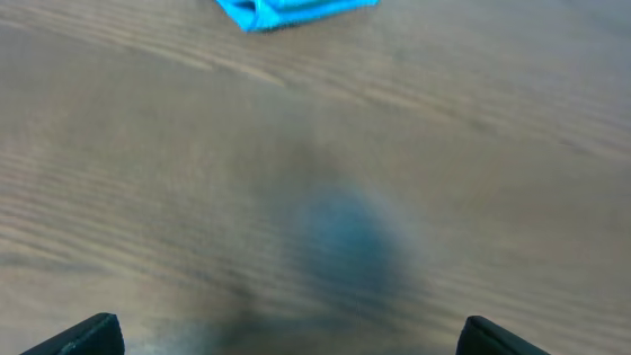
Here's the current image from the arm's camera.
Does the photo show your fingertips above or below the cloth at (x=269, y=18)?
below
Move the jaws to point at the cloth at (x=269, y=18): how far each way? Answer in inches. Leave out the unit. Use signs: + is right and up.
(-1, 3)
